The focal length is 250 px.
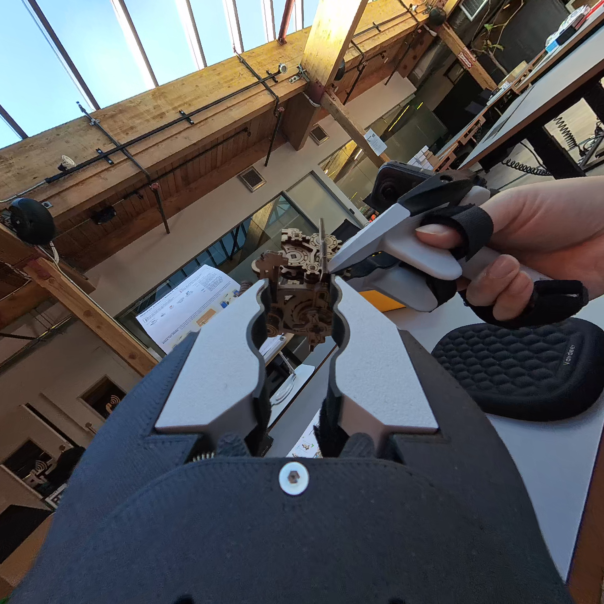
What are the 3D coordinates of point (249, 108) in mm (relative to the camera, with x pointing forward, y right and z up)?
(3757, -772, 2866)

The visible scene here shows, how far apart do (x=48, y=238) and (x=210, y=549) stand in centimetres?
338.6

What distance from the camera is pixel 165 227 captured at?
425.1 cm

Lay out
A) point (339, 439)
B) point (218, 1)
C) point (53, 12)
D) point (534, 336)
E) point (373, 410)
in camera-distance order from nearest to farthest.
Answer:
point (373, 410), point (534, 336), point (339, 439), point (53, 12), point (218, 1)

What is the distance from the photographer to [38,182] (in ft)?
8.70

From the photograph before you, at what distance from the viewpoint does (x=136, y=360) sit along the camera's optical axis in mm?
2603

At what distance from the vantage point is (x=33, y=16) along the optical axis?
2446 mm

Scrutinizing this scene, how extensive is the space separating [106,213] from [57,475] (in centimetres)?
378.7

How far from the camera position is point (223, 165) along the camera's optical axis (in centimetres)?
478.3

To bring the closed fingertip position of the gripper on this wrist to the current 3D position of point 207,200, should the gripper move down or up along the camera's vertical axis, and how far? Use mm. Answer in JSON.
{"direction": "up", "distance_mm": 1832}

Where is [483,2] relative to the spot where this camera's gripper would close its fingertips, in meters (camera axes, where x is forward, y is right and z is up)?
(4.736, 3.512, 5.754)

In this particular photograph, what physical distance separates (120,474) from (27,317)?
5.58 metres

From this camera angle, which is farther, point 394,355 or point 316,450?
point 316,450

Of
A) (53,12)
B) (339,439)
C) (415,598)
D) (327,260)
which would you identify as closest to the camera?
(415,598)

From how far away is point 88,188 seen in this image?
2.80 metres

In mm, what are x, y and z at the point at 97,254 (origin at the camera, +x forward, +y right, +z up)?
(3817, -3082, 713)

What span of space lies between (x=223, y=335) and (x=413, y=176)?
0.23 m

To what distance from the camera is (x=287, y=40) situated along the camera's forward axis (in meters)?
4.30

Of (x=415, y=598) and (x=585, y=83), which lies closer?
(x=415, y=598)

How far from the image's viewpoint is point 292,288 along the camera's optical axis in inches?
5.82

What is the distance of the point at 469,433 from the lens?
61mm

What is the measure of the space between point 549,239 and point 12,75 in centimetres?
445.1

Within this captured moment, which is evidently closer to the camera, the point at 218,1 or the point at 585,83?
the point at 585,83

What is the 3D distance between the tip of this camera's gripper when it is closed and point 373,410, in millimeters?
98

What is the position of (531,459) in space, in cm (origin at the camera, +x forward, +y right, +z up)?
(21.1, 19.2, -13.2)

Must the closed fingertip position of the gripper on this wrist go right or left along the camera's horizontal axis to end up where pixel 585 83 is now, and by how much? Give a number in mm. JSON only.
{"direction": "right", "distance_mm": 1185}

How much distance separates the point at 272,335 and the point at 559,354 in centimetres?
27.7
